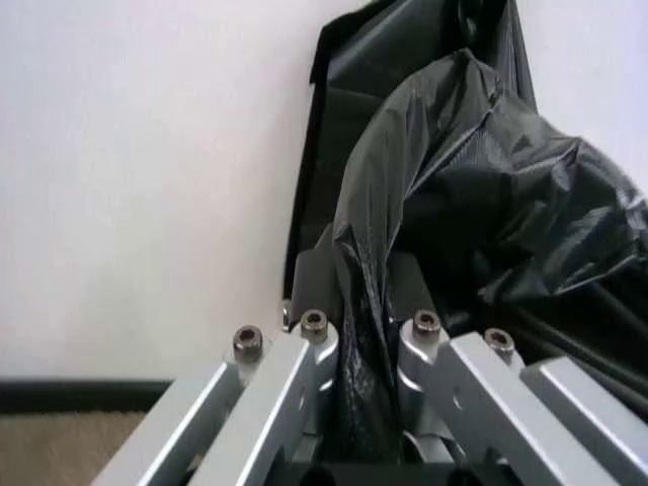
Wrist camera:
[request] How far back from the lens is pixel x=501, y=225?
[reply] 147 mm, roughly.
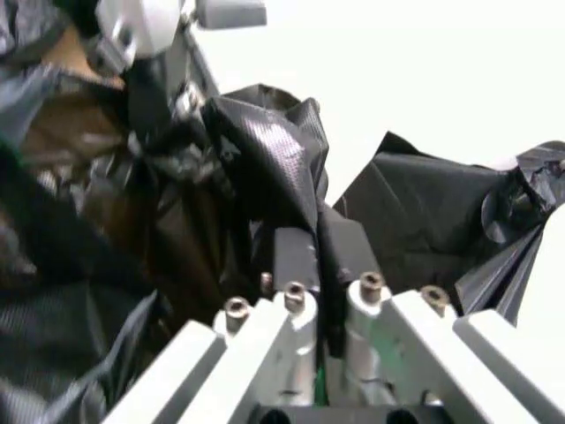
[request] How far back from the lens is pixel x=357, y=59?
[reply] 492 mm, roughly.
